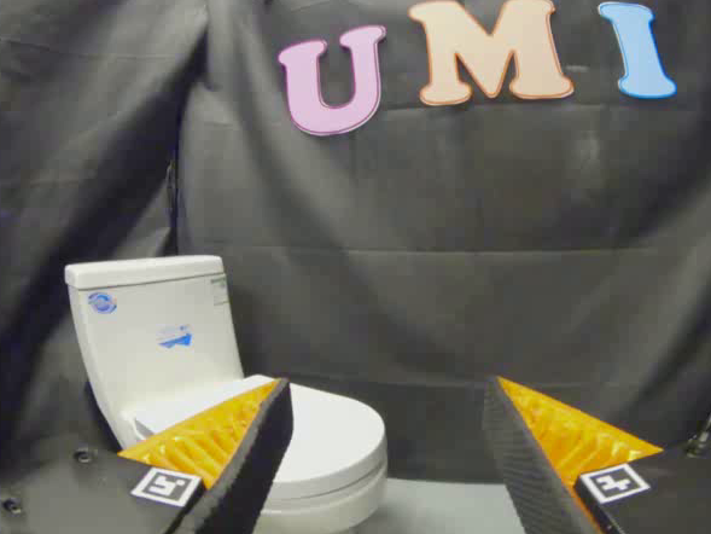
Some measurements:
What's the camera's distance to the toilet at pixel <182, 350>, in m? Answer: 0.776 m
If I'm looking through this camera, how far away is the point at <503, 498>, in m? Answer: 0.744 m
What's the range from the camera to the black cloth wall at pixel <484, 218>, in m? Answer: 0.793 m
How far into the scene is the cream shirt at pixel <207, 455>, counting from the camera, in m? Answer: no cream shirt in view
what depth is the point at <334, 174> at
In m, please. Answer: 0.893 m
